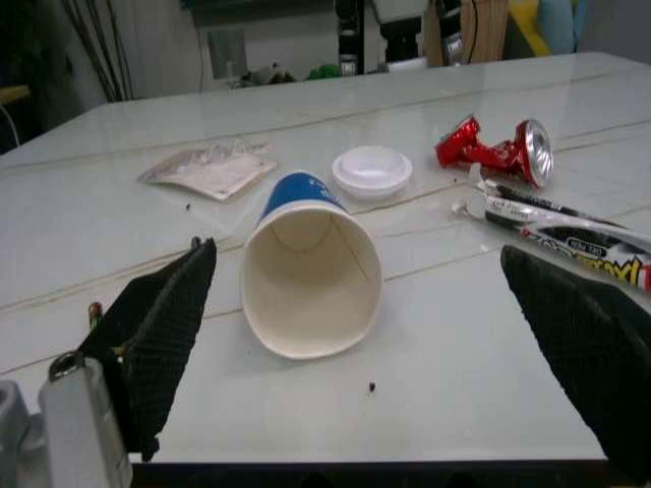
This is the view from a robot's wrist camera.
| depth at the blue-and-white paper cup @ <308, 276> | 0.271 m. |
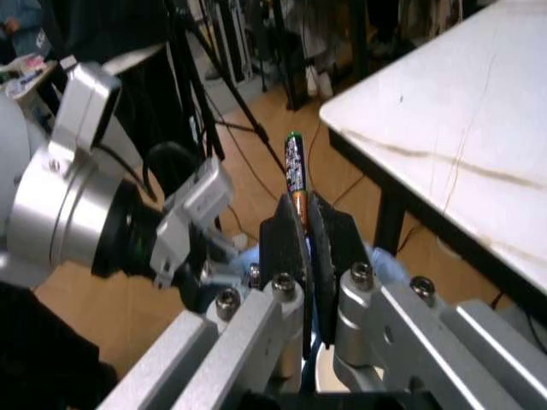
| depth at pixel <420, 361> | 0.064 m. |
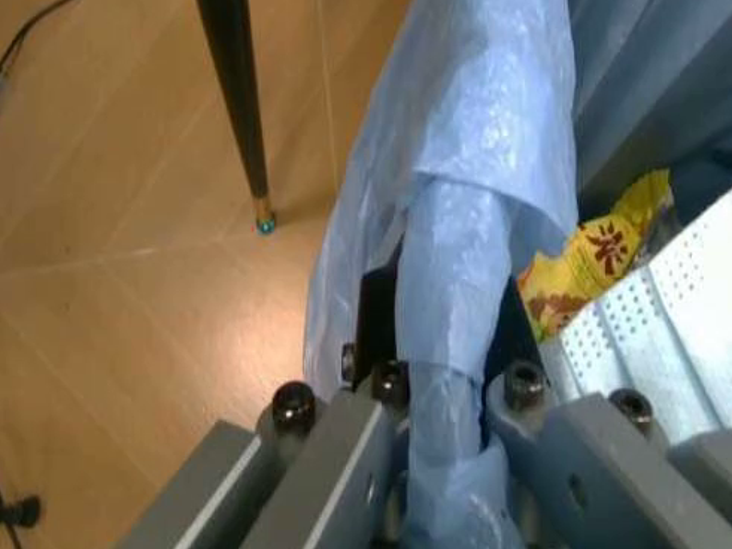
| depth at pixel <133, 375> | 0.740 m. |
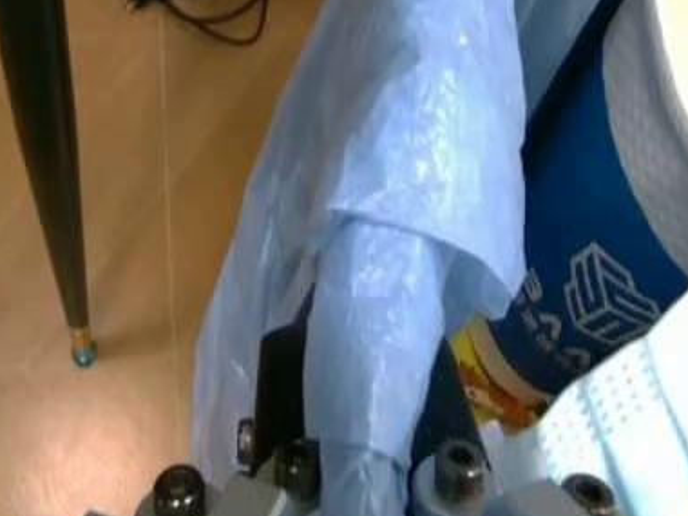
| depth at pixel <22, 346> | 0.722 m. |
